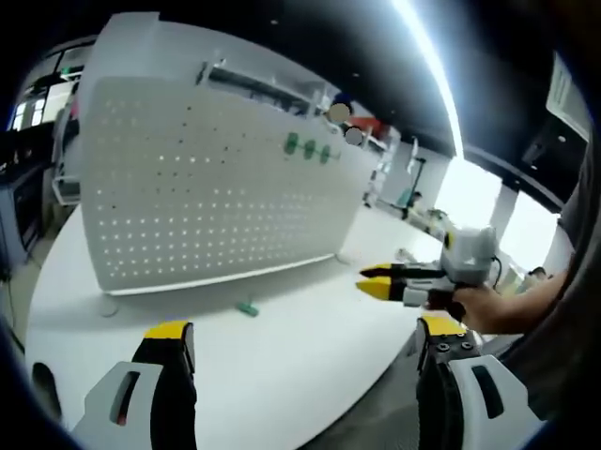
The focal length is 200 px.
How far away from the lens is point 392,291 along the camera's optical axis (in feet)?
0.733

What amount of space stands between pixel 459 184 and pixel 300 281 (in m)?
5.450

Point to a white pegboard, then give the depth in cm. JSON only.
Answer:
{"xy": [211, 187], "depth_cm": 30.2}

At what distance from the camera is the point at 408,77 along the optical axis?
2.101m

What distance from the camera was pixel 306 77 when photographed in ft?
8.650

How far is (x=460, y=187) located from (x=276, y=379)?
18.513ft

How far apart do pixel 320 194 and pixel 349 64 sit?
3145mm

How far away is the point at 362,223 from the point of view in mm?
1229

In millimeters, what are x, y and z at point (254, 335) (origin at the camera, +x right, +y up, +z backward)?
(-87, -187, -309)

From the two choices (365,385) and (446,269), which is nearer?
(446,269)

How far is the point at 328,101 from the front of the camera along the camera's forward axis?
8.202 feet

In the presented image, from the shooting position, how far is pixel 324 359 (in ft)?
0.981

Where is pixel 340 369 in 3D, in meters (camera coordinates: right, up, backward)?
(0.065, -0.246, -0.282)

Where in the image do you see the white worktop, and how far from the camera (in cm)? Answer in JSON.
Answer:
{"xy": [282, 356], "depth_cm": 28.4}

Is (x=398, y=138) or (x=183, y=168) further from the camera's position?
(x=398, y=138)

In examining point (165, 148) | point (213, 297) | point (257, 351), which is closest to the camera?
point (165, 148)

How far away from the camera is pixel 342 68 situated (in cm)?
243.9

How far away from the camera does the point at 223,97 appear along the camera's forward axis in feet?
0.776

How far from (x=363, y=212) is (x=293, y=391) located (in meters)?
1.484
